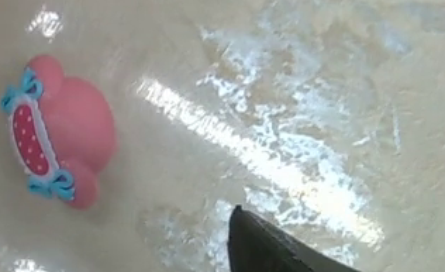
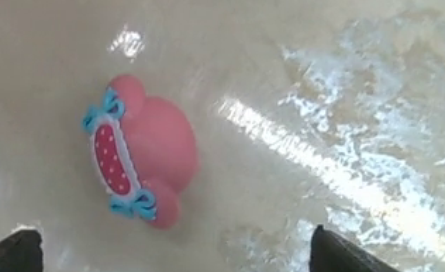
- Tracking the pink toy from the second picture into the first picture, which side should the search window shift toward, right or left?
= left
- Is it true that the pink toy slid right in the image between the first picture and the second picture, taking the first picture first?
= yes
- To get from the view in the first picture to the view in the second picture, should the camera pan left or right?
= left
